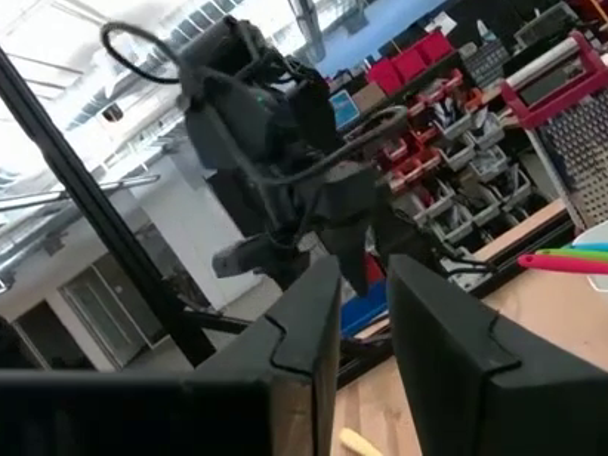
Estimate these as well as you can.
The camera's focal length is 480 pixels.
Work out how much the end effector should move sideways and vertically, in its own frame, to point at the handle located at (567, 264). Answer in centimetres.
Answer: Move the gripper 22 centimetres right and 16 centimetres down.
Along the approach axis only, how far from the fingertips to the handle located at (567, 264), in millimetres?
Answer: Approximately 295 millimetres.
